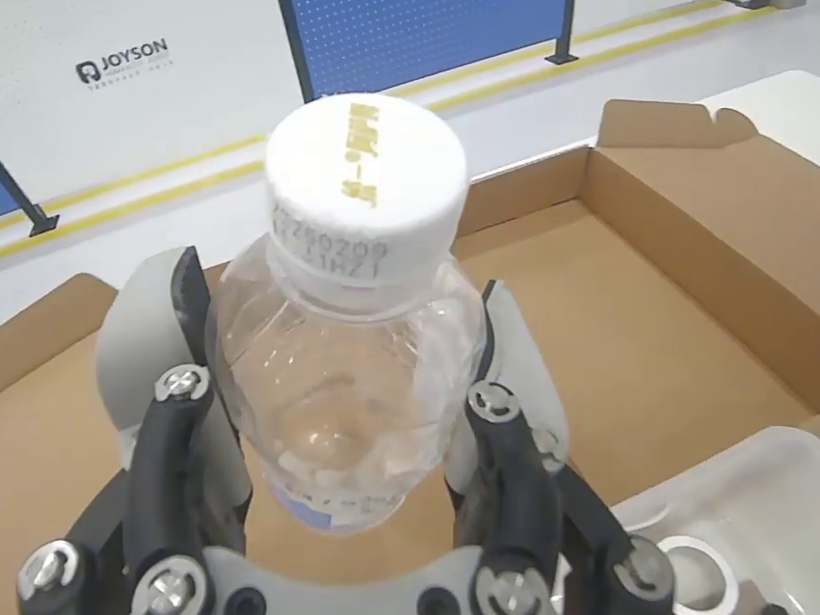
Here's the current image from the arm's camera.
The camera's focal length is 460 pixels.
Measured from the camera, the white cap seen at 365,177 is 0.077 m away.
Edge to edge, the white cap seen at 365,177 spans 0.032 m.
